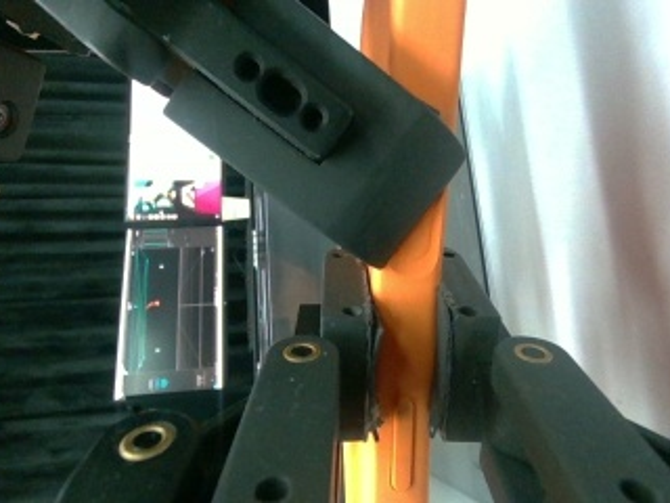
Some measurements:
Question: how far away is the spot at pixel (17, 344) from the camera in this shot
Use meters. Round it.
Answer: 2.0 m or so.

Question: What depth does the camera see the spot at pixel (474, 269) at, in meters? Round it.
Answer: Approximately 0.2 m.

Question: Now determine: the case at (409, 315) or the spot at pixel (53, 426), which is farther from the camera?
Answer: The spot at pixel (53, 426) is further away.

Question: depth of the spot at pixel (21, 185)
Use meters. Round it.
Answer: Somewhere near 2.1 m.

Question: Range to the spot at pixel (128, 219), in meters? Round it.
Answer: 1.7 m from the camera.

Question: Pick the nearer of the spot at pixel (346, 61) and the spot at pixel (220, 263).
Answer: Looks like the spot at pixel (346, 61).

